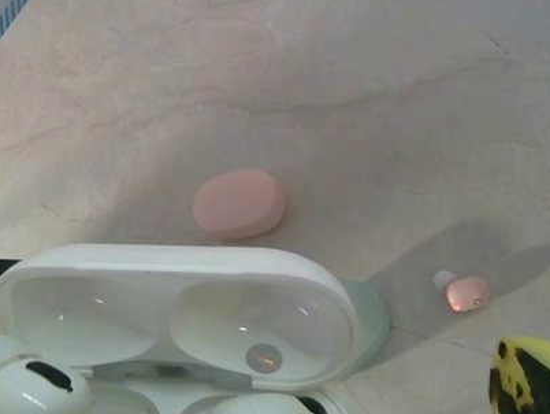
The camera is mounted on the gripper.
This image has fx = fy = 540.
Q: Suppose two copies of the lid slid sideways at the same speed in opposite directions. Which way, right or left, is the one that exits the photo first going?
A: left
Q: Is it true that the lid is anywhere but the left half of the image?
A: no
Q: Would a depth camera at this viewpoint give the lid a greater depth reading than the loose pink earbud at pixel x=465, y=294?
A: no
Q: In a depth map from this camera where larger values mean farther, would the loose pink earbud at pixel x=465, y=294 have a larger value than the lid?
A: yes
